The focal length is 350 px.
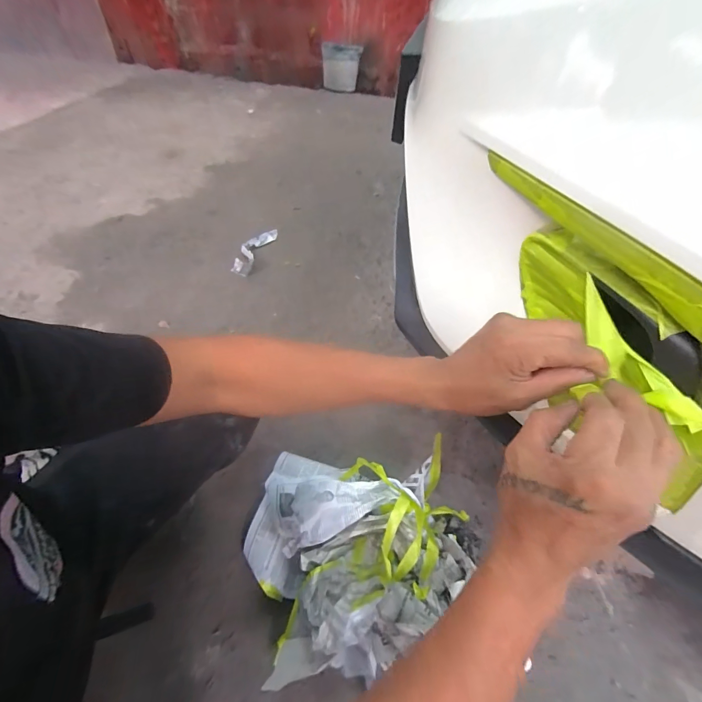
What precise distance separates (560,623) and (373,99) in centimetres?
232.7

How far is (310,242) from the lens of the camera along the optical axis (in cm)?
121.4

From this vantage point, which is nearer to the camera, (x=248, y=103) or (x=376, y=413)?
(x=376, y=413)

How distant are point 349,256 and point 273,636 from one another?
985 mm

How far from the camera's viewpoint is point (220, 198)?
138.4cm

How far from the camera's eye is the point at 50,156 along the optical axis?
149.8 centimetres

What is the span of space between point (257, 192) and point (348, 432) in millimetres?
1086

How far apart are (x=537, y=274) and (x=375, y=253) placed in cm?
88.1

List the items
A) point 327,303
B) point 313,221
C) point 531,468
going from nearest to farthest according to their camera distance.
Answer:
point 531,468 → point 327,303 → point 313,221

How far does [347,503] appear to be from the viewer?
55.2cm

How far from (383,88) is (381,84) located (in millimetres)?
27

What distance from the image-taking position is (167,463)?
475mm

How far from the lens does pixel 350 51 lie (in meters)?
1.890

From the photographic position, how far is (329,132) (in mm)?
1775

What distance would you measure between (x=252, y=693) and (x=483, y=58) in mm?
862

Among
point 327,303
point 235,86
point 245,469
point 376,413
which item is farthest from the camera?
point 235,86

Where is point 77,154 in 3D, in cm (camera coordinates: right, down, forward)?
(-116.1, -83.4, 150.3)

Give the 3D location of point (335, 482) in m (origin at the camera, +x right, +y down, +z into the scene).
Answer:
(-0.025, 0.212, 0.571)

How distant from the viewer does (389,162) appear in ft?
5.018

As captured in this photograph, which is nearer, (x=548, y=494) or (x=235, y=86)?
(x=548, y=494)

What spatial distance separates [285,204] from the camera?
135.3 centimetres

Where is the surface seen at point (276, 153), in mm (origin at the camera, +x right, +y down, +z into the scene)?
(-348, -919, 1652)

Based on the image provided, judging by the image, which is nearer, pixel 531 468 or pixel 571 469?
pixel 571 469
